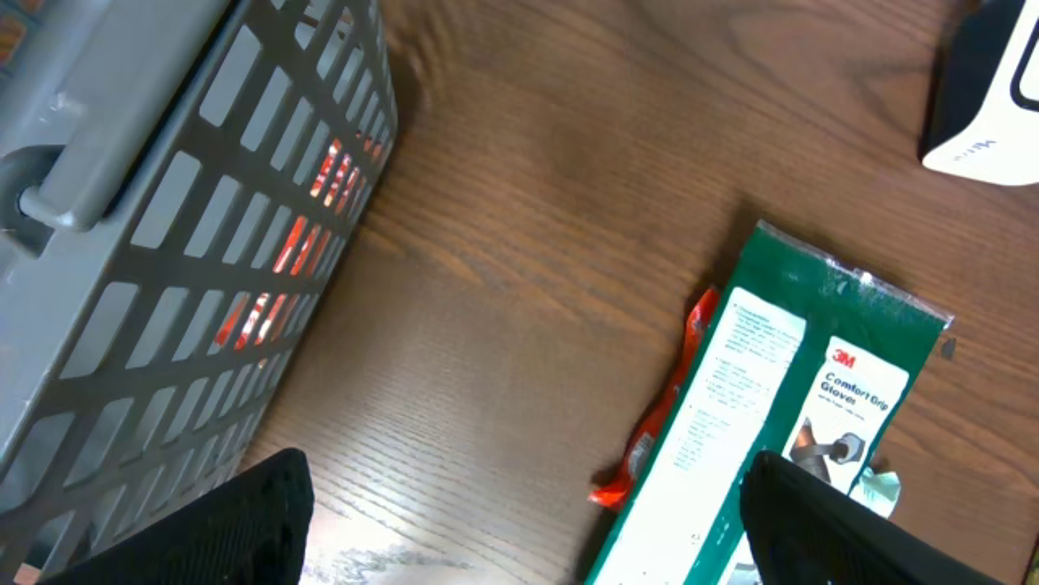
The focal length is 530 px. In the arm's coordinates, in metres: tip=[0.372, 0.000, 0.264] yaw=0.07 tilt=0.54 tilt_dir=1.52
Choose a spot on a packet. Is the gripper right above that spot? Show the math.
Packet: at (820, 340)
Going straight down, the gripper lands at: (493, 373)
Gap right in the picture ≈ 0.204 m
Gap up in the picture ≈ 0.026 m
Picture right, in the arm's axes = (cos(yaw), sin(yaw)) = (cos(0.07), sin(0.07)) = (0.998, 0.070)
Picture up, in the arm's axes = (-sin(yaw), cos(yaw)) = (-0.070, 0.998)
Move = gap right × picture right + gap up × picture up = 0.204 × (0.998, 0.070) + 0.026 × (-0.070, 0.998) = (0.202, 0.040) m
New position = tip + move = (0.372, 0.000) + (0.202, 0.040) = (0.574, 0.040) m
Distance to move = √(0.202² + 0.040²) = 0.206 m
Lined up (within 0.02 m)? 0.206 ≥ 0.02, so no
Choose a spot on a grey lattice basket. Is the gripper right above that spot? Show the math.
Grey lattice basket: at (211, 252)
Going straight down, the gripper lands at: (493, 373)
Gap right in the picture ≈ -0.094 m
Gap up in the picture ≈ 0.052 m
Picture right, in the arm's axes = (cos(yaw), sin(yaw)) = (cos(0.07), sin(0.07)) = (0.998, 0.070)
Picture up, in the arm's axes = (-sin(yaw), cos(yaw)) = (-0.070, 0.998)
Move = gap right × picture right + gap up × picture up = -0.094 × (0.998, 0.070) + 0.052 × (-0.070, 0.998) = (-0.097, 0.045) m
New position = tip + move = (0.372, 0.000) + (-0.097, 0.045) = (0.275, 0.045) m
Distance to move = √((-0.097)² + 0.045²) = 0.107 m
Lined up (within 0.02 m)? 0.107 ≥ 0.02, so no
